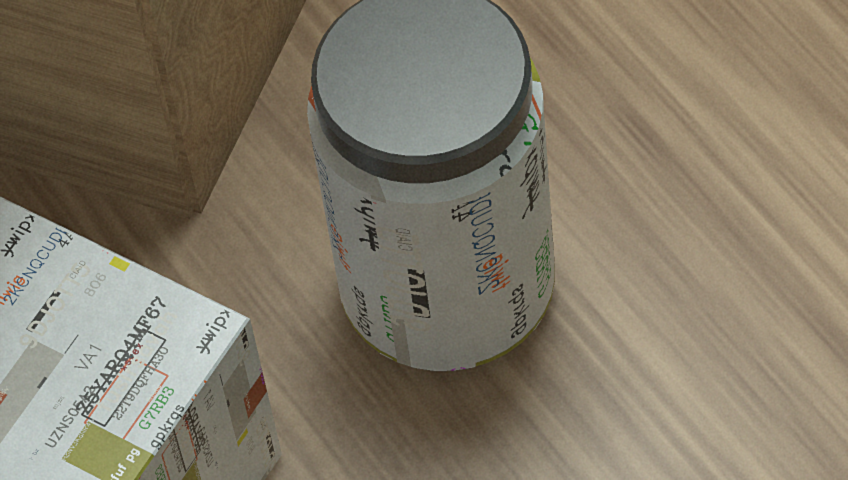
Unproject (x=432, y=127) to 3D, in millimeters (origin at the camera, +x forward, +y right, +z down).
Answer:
(994, 3, -35)

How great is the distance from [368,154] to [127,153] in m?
0.152

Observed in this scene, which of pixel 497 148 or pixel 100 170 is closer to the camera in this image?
pixel 497 148

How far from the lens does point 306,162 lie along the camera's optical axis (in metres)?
1.151

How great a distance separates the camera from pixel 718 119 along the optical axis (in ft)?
3.766

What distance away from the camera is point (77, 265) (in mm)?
1024

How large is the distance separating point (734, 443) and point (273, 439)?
156mm

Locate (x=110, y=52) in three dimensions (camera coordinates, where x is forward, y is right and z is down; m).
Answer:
(1.062, -0.104, -0.062)

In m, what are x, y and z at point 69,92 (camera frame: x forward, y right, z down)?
(1.096, -0.122, -0.051)

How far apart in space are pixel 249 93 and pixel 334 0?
2.23 inches

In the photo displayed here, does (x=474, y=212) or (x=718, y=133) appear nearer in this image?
(x=474, y=212)

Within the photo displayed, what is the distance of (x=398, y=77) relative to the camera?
1.004 metres

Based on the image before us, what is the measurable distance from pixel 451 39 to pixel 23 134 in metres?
0.197

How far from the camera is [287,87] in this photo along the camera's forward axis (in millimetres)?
1168

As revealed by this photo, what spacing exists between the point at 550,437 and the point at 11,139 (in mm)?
224

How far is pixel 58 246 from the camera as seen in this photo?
102.8cm

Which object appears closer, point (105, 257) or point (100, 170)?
point (105, 257)

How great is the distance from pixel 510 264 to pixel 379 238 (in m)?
0.050

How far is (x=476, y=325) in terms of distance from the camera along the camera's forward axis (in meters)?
1.072

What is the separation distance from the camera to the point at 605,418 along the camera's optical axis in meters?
1.088

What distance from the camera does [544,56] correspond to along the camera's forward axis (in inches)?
45.96
